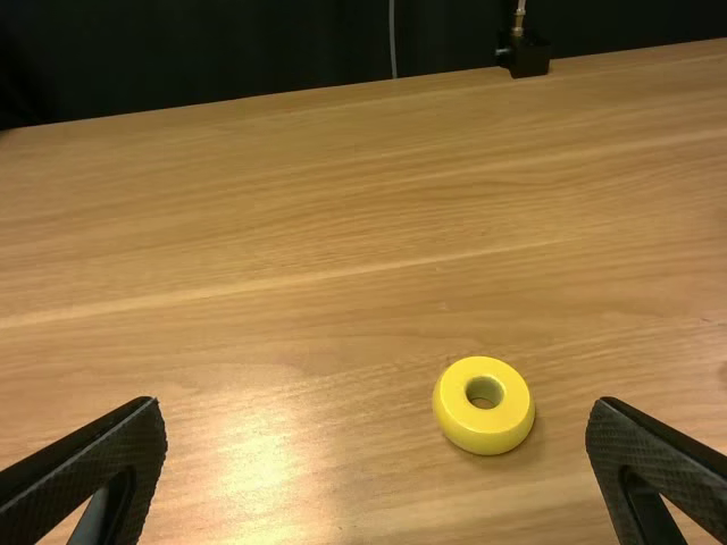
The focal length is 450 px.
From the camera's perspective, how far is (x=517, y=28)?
21.81 inches

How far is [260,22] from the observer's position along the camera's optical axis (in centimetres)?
53.6

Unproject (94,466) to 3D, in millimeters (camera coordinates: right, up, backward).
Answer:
(-39, -28, -64)

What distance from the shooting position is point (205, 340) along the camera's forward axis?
27.6cm

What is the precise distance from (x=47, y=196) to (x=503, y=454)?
456mm

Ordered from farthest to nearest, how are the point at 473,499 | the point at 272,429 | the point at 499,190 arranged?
the point at 499,190, the point at 272,429, the point at 473,499

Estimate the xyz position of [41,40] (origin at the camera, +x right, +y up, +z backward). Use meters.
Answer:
(-0.386, 0.273, -0.522)

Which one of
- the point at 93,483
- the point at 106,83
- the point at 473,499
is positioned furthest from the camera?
the point at 106,83

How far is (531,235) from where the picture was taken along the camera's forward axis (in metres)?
0.326

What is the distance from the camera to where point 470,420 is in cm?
20.2

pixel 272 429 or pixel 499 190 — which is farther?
pixel 499 190

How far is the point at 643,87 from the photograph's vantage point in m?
0.499

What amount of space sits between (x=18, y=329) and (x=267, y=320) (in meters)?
0.171

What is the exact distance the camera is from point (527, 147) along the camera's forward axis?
420mm

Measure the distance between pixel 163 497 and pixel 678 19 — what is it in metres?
0.788

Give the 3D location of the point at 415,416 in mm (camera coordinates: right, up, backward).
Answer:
(24, -75, -227)

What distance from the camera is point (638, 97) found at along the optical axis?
1.583 ft

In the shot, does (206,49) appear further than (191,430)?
Yes

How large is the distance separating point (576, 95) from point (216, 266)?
430 millimetres

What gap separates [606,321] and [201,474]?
23.7 centimetres

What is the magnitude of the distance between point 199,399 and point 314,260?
0.406 ft

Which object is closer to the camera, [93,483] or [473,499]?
[93,483]

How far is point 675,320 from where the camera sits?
259 millimetres
